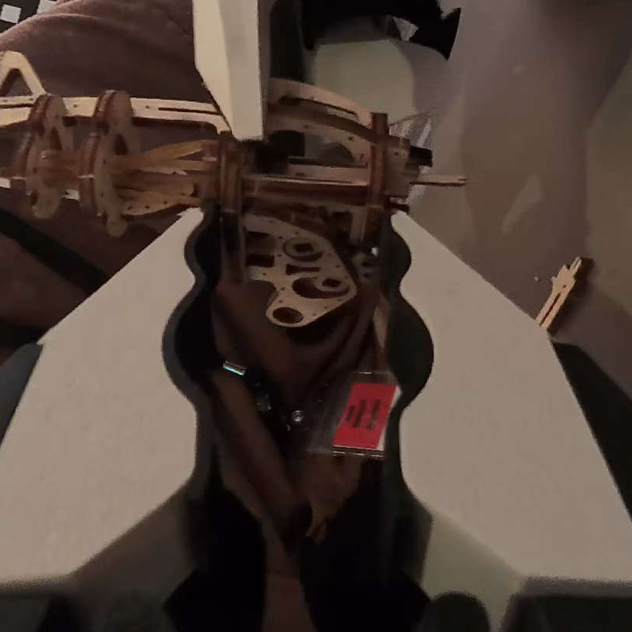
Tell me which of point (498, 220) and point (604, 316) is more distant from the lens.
Point (498, 220).
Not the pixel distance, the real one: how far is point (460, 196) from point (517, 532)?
About 229 mm.
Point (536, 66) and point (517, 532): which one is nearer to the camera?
Point (517, 532).
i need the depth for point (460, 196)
About 280 mm.
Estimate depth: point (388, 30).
About 197 mm.
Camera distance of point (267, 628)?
About 355 mm.
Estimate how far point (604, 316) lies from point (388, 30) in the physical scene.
About 112 mm.
